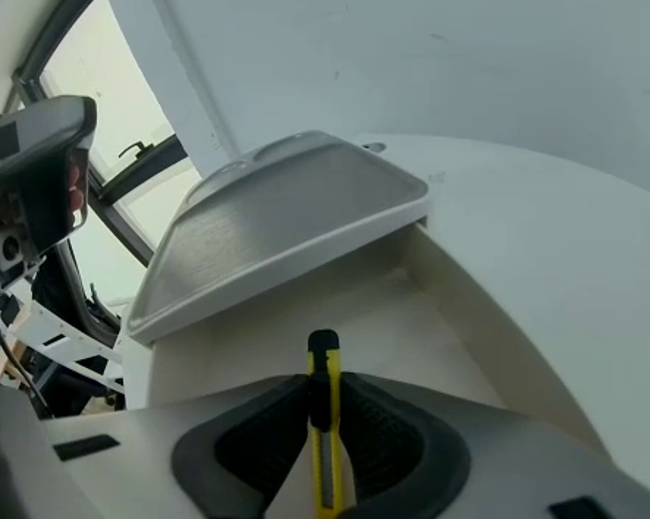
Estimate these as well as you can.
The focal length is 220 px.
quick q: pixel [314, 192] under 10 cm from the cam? no
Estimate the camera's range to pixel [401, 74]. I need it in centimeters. 39.2
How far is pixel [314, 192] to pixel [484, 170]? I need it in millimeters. 245
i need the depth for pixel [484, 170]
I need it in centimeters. 24.2
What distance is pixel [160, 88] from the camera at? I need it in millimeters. 377
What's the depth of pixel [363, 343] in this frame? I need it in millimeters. 145
